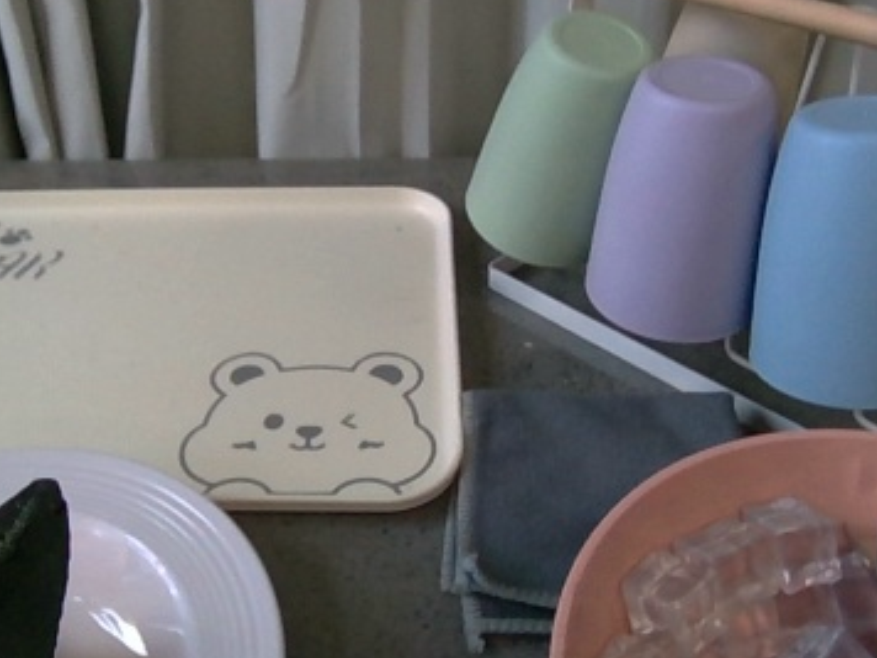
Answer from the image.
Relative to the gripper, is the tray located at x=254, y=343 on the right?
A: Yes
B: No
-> B: No
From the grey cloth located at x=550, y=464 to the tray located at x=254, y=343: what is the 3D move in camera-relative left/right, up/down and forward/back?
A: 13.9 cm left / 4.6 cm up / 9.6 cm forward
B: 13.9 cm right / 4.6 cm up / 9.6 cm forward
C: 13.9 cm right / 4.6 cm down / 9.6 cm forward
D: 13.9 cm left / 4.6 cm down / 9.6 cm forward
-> A: 13.9 cm left / 4.6 cm up / 9.6 cm forward
